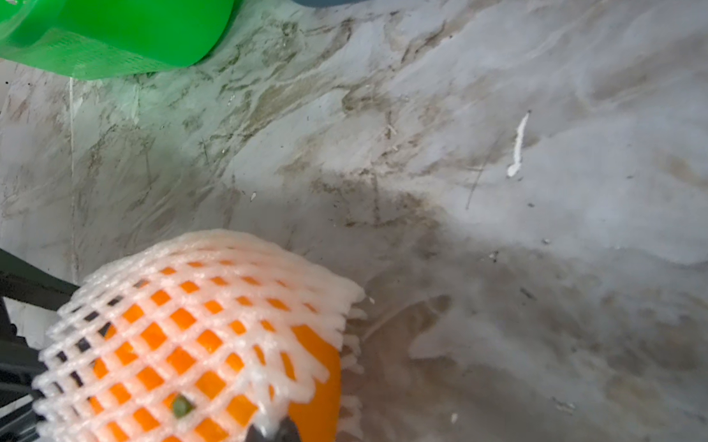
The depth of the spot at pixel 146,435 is 10.0 cm.
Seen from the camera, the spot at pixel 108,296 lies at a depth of 11.6 cm.
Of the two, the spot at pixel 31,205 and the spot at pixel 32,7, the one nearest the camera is the spot at pixel 32,7.
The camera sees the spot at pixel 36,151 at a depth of 36.9 cm.
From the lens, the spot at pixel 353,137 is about 17.3 cm away.
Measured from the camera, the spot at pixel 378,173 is 16.3 cm away.
